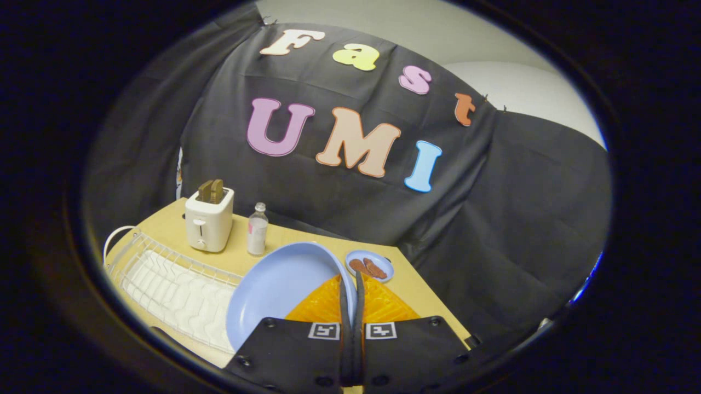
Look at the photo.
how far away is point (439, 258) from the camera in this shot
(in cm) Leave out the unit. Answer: 101.5
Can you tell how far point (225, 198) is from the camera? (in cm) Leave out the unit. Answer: 46.2
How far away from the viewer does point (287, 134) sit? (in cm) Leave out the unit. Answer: 69.4
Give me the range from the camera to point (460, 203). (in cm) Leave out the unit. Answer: 98.4
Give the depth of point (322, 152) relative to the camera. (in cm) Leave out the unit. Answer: 75.3
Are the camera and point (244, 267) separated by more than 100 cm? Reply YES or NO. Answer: NO
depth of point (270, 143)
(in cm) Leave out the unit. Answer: 68.9
